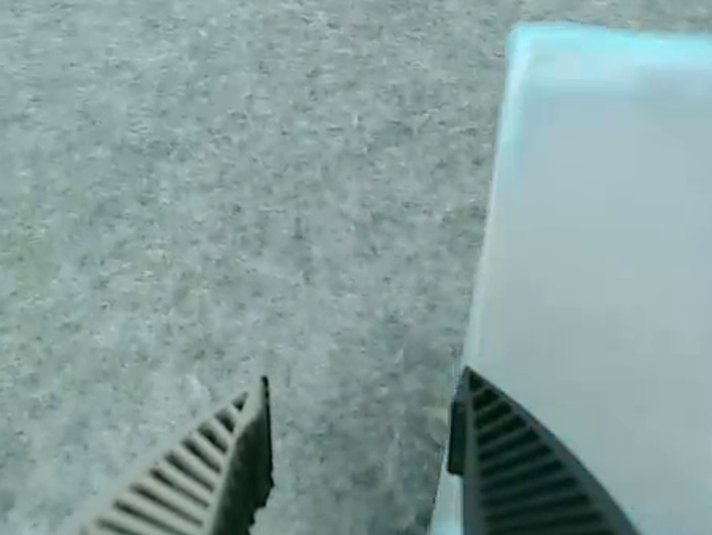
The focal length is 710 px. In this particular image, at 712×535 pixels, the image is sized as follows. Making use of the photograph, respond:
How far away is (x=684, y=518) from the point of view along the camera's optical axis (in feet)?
0.612

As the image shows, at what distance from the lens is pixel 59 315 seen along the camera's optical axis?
8.91 inches

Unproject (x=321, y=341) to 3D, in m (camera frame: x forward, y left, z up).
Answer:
(0.219, 0.011, -0.023)

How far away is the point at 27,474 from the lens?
0.202 m

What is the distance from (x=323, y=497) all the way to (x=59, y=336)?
0.097 metres

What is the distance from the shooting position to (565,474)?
9.9 centimetres

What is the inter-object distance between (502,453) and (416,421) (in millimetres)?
101

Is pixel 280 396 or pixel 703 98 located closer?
pixel 280 396

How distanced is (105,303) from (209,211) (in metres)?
0.046

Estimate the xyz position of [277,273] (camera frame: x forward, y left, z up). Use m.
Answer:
(0.232, 0.026, -0.002)

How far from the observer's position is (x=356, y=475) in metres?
0.199

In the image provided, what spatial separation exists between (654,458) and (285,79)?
18.2 centimetres

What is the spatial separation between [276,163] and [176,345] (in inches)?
2.95

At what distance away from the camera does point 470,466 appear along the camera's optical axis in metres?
0.105

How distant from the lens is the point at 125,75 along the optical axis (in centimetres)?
27.7

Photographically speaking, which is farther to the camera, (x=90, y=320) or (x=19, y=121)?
(x=19, y=121)

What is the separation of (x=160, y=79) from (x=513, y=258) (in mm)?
151

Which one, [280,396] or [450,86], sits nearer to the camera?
[280,396]

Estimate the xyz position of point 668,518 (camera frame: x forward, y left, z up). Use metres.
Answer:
(0.186, -0.082, -0.065)

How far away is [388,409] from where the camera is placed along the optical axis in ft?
0.683

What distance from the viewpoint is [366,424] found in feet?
0.676
